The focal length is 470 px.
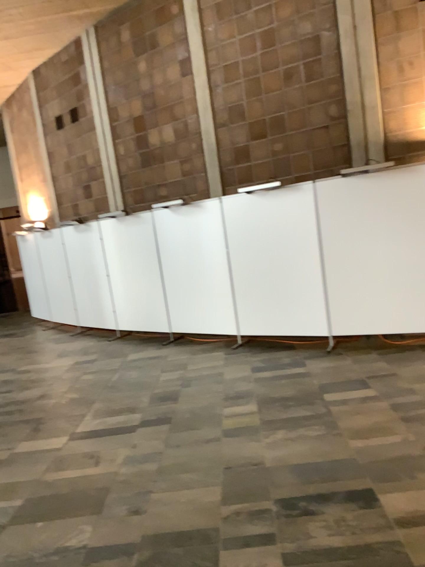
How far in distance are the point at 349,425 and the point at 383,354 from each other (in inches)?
65.8

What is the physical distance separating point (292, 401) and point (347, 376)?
725mm

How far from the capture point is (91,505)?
294 cm

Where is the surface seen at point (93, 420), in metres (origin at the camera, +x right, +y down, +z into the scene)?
(-1.08, 1.31, 4.25)

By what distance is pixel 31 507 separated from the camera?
119 inches

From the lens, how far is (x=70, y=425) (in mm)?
4227

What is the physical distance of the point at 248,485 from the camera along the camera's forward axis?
9.56ft

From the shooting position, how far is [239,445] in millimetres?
3426

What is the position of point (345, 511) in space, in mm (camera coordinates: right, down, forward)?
(733, 1283, 2561)

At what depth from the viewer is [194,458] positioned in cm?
332

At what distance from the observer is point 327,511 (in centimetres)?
258

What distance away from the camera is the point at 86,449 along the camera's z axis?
12.2ft

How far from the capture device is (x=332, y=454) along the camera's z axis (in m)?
3.15

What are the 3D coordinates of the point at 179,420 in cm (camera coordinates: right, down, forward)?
(-27, 122, 398)
